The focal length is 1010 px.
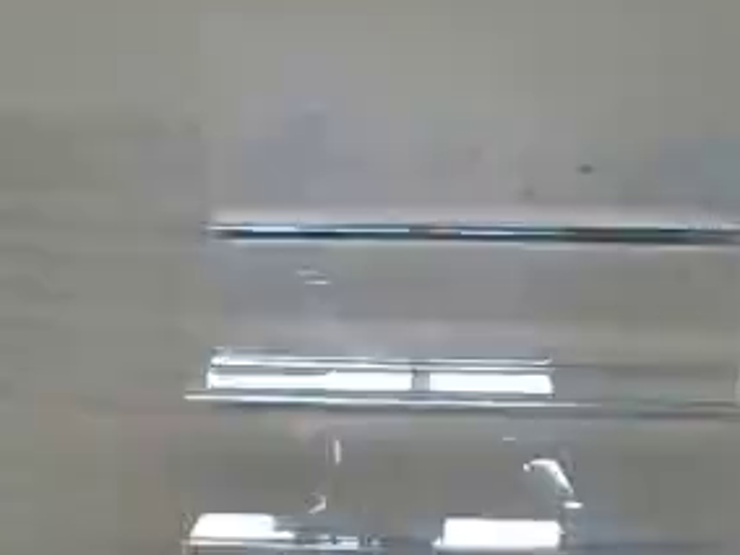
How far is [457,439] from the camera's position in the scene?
563 millimetres

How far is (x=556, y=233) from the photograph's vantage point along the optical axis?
0.56m

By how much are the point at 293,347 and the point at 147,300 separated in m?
0.09

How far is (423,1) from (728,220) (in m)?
0.20

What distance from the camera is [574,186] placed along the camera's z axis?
560 millimetres

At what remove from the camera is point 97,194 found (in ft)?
1.84

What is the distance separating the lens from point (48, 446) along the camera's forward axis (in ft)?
1.85

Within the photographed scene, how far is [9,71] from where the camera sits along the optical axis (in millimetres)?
560

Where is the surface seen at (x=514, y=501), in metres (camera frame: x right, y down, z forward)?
(0.081, 0.127, 0.564)

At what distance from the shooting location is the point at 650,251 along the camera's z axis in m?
0.56

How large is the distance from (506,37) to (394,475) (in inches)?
9.76

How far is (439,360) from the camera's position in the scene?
0.56 metres

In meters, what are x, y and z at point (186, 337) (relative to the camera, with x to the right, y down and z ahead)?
(-0.103, 0.034, 0.563)

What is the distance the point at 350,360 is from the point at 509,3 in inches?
8.33

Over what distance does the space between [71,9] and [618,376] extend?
363 mm

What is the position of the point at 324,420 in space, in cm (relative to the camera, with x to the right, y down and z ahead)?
(-2.6, 8.1, 56.3)

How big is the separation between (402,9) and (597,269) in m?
0.18

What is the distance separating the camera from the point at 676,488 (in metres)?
0.56
